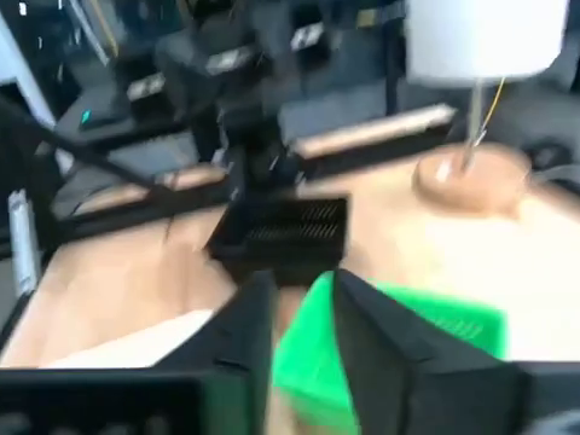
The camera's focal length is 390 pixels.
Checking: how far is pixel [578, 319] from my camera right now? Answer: I'd say 0.360m.
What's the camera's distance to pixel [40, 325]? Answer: I'd estimate 0.465m.
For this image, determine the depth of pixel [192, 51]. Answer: That's 0.302m.
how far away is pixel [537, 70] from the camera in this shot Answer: It's 0.424m away.
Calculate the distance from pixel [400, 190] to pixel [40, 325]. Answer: Roughly 0.519m.
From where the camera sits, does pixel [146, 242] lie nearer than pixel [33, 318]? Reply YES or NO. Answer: NO
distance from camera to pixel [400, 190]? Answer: 0.592m.
